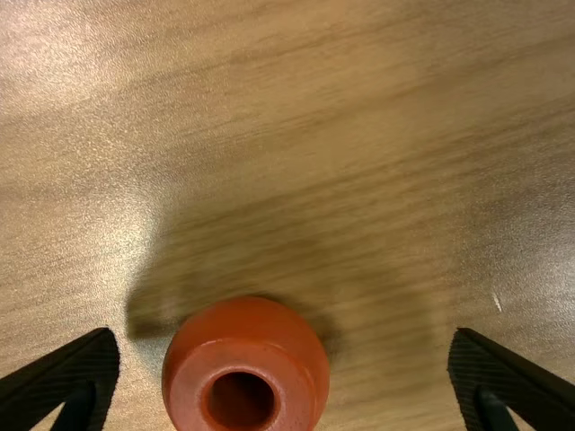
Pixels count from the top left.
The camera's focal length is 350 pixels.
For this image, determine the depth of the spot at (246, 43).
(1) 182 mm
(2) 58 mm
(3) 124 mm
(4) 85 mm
4
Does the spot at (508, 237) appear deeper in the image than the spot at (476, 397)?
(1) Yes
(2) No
1
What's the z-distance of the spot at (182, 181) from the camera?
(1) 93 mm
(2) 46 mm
1
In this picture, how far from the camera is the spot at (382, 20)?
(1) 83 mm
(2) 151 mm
1
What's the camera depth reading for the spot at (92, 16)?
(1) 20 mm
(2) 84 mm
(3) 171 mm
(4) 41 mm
2
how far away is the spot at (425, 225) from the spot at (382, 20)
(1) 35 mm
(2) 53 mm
2
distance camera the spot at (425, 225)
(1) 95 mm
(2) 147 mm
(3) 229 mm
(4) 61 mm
1
